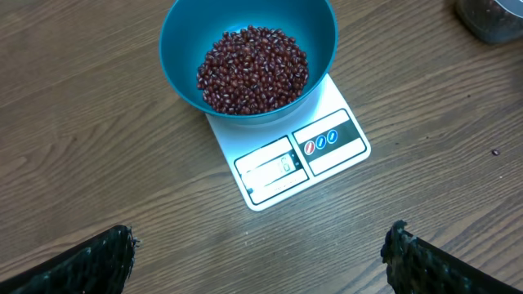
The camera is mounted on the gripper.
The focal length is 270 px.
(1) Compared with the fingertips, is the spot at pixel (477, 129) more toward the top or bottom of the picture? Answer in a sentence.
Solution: The spot at pixel (477, 129) is closer to the top edge than the fingertips.
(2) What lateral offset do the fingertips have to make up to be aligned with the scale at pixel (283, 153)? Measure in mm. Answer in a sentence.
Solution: Seen from the wrist camera, the scale at pixel (283, 153) is offset from the fingertips by 25 millimeters to the right.
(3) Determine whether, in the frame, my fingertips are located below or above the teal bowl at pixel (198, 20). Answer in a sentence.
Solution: In the frame, the fingertips are below the teal bowl at pixel (198, 20).
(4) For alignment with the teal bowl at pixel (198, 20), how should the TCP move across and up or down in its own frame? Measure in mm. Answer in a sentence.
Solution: In the end effector's frame, pointing the fingers straight at the teal bowl at pixel (198, 20) calls for a shift of 69 millimeters to the left and 71 millimeters up.
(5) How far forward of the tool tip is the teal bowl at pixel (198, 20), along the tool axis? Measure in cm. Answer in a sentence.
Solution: Counting only the direction the gripper points, the teal bowl at pixel (198, 20) is ahead of the jaw tips by 24.9 centimeters.
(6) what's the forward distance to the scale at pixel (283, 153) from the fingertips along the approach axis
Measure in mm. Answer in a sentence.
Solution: The approach depth from the fingertips to the scale at pixel (283, 153) is about 193 millimeters.
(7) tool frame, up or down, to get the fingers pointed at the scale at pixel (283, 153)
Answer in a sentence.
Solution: In the tool frame, pointing straight at the scale at pixel (283, 153) requires the gripper to move down.
